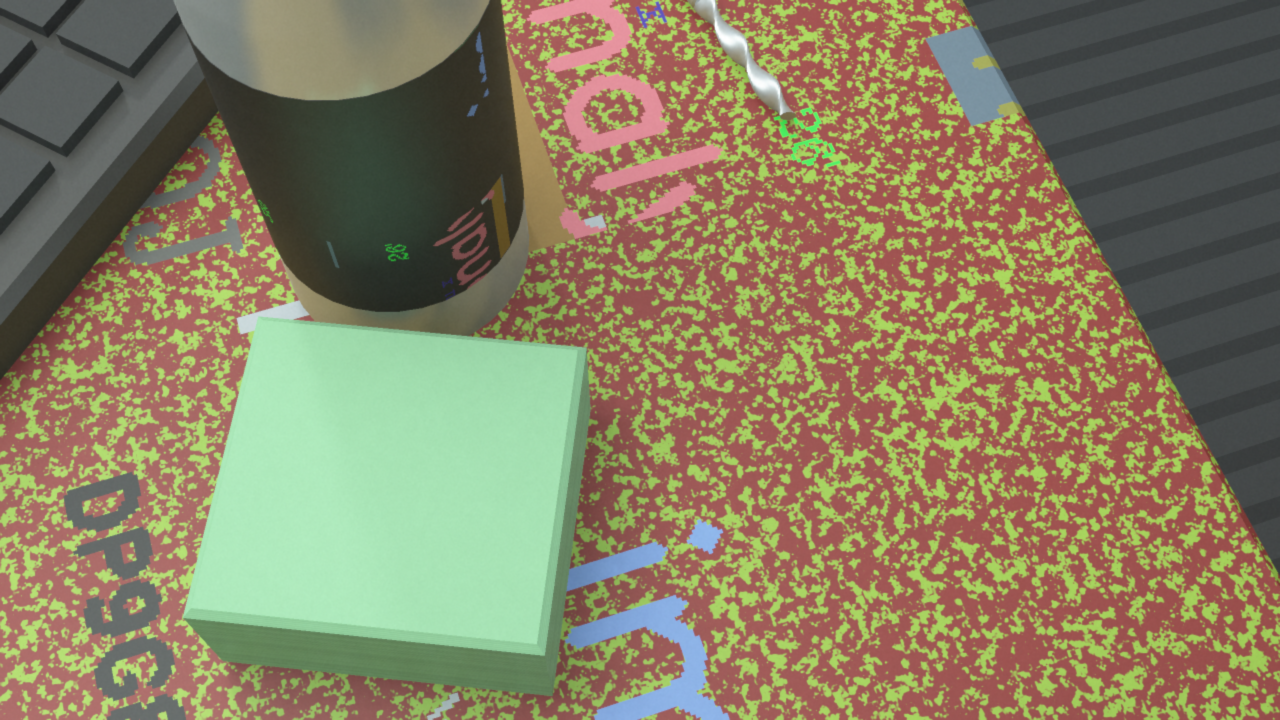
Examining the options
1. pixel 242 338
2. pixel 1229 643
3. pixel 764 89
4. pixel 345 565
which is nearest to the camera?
pixel 345 565

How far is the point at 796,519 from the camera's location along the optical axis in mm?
242

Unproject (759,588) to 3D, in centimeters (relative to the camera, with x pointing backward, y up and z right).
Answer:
(-23.7, -3.6, 1.9)

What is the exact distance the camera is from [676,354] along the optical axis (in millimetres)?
255

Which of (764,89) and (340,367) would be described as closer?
(340,367)

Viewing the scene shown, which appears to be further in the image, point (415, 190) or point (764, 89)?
point (764, 89)

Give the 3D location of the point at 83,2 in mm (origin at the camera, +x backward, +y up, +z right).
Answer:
(-271, 65, -101)

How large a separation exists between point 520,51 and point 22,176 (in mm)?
92

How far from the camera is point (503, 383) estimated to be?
22.5 centimetres

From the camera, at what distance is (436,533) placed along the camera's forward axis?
0.702 ft

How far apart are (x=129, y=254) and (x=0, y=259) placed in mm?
23

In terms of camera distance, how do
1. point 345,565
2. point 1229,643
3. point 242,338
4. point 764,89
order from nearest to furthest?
point 345,565 → point 1229,643 → point 242,338 → point 764,89

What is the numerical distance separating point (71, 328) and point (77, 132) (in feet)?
0.110

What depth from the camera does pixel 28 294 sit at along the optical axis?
0.811ft

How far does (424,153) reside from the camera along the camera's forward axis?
0.679 feet

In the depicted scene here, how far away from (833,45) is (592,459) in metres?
0.097

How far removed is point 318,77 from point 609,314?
0.084 m

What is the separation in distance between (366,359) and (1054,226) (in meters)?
0.125

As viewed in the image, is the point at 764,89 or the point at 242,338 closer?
the point at 242,338

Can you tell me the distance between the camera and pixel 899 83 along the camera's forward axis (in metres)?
0.281

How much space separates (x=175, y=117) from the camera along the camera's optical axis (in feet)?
0.864

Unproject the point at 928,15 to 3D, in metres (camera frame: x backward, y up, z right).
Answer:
(-0.288, 0.067, 0.056)

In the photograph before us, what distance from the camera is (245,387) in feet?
0.736
